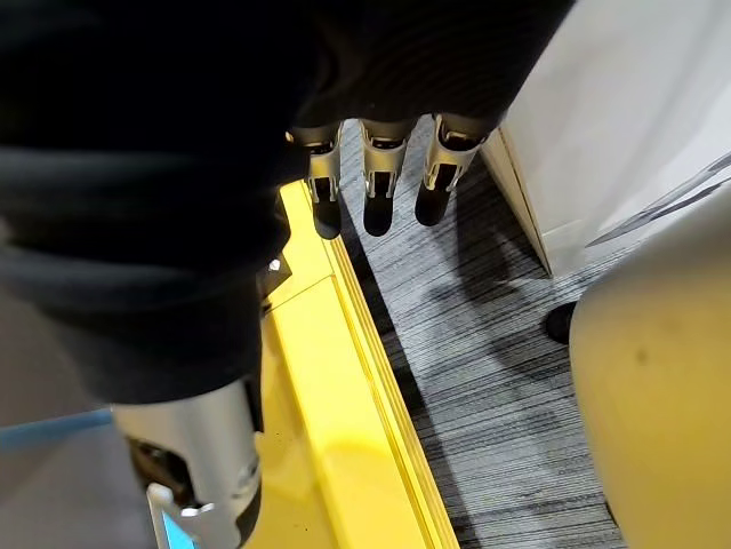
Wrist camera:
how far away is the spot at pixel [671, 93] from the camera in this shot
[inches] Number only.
6.6
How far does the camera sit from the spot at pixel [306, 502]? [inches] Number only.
18.4
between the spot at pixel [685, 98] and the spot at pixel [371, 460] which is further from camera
spot at pixel [371, 460]
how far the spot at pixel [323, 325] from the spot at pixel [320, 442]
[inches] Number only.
6.5
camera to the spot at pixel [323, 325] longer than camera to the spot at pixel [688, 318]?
Yes
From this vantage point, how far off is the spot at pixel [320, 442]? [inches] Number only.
19.1
